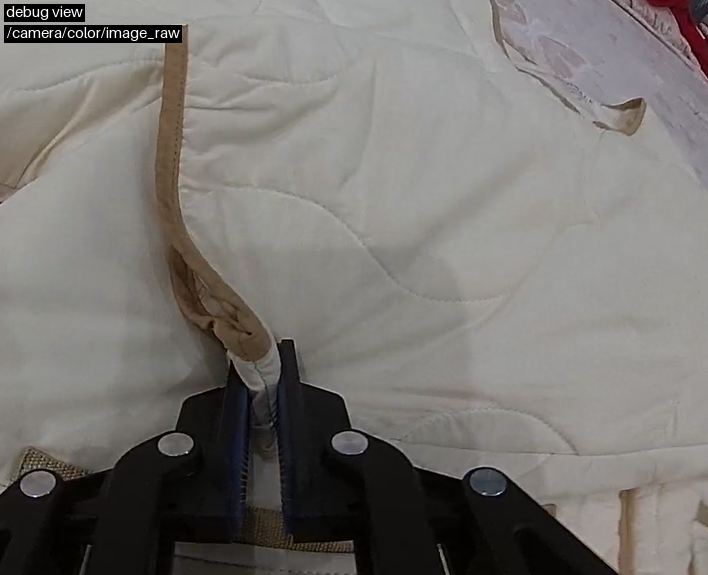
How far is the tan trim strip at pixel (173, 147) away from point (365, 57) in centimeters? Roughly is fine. 10 centimeters.
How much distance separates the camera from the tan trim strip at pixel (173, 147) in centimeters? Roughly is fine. 11 centimeters.
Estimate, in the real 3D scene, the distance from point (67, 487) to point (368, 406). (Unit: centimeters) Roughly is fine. 8 centimeters.
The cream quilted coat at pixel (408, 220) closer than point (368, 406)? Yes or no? No.
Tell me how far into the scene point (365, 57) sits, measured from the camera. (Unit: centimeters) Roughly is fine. 17 centimeters.
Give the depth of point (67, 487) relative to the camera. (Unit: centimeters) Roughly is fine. 6 centimeters.
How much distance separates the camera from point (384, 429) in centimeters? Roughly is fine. 12 centimeters.
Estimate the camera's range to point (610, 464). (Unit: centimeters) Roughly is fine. 14 centimeters.
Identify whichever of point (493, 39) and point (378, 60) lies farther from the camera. Point (493, 39).
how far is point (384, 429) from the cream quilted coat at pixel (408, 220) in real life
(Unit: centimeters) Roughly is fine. 7 centimeters.
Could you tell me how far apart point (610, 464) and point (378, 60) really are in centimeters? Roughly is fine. 19 centimeters.
